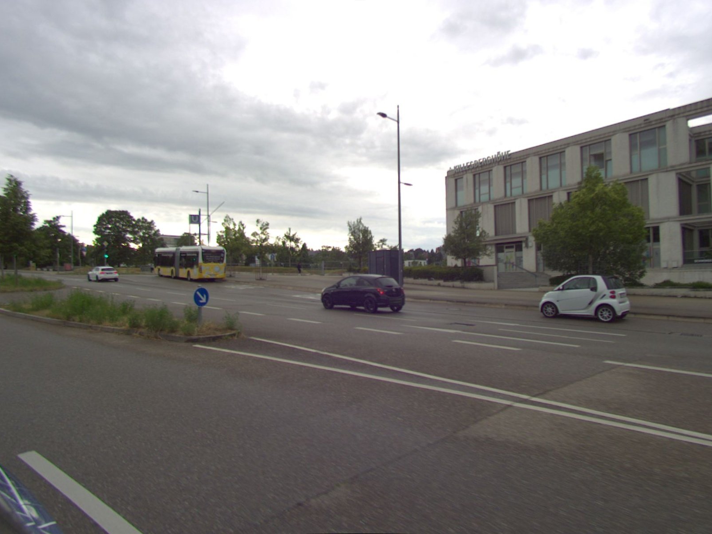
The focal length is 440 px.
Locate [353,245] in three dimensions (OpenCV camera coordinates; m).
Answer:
(-0.16, -2.14, 45.61)

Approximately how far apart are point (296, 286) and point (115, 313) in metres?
22.2

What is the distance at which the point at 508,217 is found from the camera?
4758cm

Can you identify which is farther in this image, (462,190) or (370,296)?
(462,190)

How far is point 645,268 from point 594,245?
9585 millimetres

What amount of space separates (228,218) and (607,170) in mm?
37386

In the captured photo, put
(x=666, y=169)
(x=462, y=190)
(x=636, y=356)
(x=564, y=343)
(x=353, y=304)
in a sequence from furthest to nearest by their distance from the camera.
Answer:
(x=462, y=190) → (x=666, y=169) → (x=353, y=304) → (x=564, y=343) → (x=636, y=356)

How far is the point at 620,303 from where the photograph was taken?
14371mm

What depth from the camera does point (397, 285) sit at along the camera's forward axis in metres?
16.2

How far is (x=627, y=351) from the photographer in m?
8.99

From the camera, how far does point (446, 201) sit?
178 ft

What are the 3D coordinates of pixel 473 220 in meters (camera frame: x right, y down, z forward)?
(9.22, -3.52, 34.66)

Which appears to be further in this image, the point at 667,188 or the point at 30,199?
the point at 667,188

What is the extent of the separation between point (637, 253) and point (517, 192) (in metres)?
22.8

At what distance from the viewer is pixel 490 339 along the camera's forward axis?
34.0 ft

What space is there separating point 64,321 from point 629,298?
1669 cm

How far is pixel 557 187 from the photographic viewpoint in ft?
142

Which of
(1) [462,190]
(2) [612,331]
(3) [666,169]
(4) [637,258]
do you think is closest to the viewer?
(2) [612,331]

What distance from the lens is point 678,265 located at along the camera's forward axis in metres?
34.4

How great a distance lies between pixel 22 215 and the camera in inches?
1189

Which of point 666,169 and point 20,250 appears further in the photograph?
point 666,169

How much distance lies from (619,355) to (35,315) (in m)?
15.4

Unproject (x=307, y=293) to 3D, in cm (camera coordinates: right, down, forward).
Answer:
(-331, 172, 3033)
